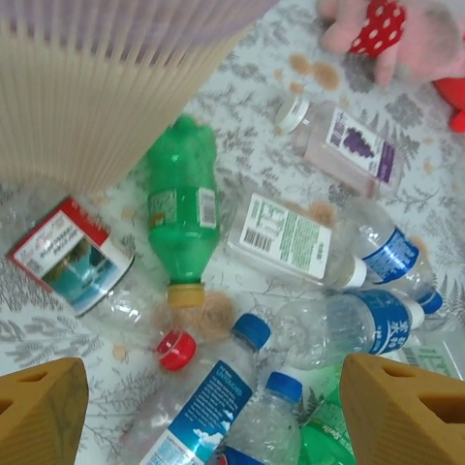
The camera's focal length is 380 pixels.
Where's the red-and-teal label at 75,257 relative to the claw, left or right? Left
Where's the green bottle at 180,208 relative to the claw, left or right? Left
How far does the hand need to go straight ahead to be even with the red-and-teal label at 75,257, in mm? 151 millimeters
What distance along the pointing axis separates the jaws from the green bottle at 180,208, in mm? 210 millimeters
